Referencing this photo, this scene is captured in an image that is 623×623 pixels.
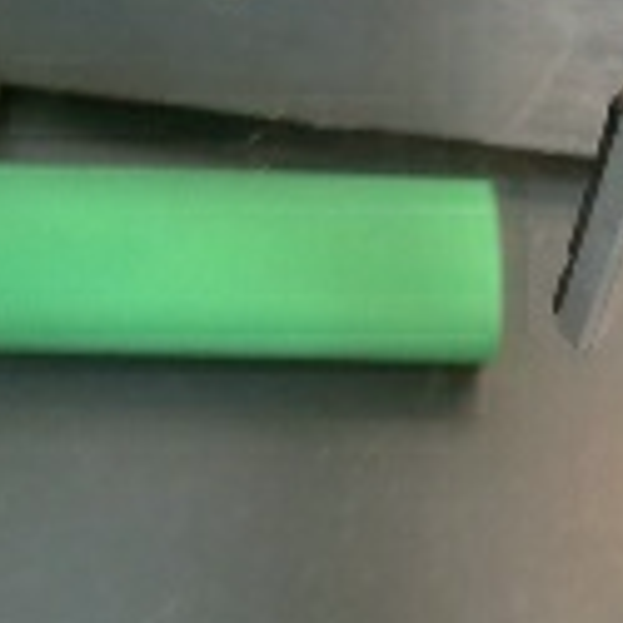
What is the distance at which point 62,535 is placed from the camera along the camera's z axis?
0.198 meters

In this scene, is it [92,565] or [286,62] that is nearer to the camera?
[92,565]

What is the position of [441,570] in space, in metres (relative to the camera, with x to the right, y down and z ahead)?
(0.032, 0.048, 0.193)

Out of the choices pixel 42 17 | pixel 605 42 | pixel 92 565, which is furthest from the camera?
pixel 42 17

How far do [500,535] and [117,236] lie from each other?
11.4 cm

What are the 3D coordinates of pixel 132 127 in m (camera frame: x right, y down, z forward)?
(-0.060, -0.047, 0.263)

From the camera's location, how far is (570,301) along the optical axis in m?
0.133

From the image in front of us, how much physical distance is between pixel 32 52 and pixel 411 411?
154 millimetres

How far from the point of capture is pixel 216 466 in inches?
8.14

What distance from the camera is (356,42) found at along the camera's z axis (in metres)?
0.246

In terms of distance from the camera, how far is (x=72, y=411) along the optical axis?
214mm

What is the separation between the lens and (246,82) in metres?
0.252

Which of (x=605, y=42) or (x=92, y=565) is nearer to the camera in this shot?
(x=92, y=565)

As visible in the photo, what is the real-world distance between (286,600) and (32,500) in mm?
68

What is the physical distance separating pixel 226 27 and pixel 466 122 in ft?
0.264

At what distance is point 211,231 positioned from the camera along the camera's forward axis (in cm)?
20.6

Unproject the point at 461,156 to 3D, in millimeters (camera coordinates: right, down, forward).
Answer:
(49, -38, 253)

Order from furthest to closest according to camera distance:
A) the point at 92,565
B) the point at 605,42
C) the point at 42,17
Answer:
the point at 42,17
the point at 605,42
the point at 92,565

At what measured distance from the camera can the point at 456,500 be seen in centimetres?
20.1

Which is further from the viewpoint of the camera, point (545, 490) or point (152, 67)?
point (152, 67)

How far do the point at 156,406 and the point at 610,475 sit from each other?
12.2 cm

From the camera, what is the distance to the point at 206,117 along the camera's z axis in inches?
10.41

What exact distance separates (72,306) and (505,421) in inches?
4.59
